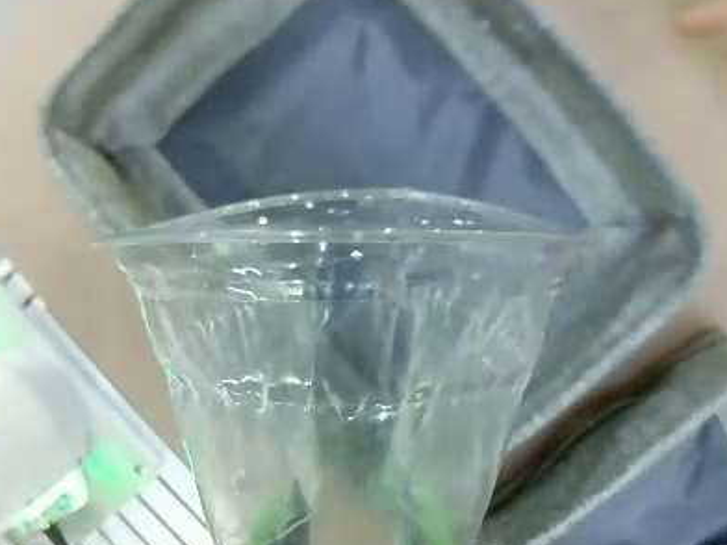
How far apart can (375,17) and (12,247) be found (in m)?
0.27

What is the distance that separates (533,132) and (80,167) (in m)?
0.24

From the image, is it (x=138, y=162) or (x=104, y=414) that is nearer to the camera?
(x=138, y=162)

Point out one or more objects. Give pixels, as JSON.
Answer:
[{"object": "cup", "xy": [334, 386]}]

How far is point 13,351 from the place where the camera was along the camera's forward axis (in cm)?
54.2

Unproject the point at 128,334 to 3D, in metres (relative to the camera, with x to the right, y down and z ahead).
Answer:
(-0.146, 0.037, 0.403)

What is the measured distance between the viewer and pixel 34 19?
386mm

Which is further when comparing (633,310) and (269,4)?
(269,4)

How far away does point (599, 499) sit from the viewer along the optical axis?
12.33 inches

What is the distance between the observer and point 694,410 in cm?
30.8

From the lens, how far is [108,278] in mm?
401

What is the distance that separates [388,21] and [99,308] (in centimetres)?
24.6

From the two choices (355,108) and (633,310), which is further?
(355,108)

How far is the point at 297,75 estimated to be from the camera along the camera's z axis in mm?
378

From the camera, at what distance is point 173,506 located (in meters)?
0.56

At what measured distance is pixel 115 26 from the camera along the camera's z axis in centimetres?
30.8

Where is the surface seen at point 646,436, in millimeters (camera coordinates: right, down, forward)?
(148, 82, 325)

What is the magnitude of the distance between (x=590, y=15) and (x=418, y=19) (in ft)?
0.34
